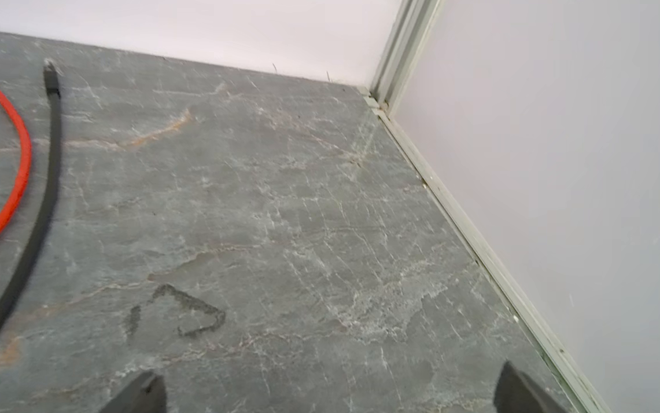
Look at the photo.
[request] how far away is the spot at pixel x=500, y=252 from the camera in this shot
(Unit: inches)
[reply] 15.6in
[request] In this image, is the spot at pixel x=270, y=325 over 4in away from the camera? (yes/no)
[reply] yes
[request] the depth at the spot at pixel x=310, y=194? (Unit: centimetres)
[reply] 32.1cm
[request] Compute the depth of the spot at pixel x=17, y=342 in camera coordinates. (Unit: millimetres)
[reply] 185mm
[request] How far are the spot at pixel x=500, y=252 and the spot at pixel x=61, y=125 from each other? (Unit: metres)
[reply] 0.399m
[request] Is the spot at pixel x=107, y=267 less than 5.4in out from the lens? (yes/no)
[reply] no
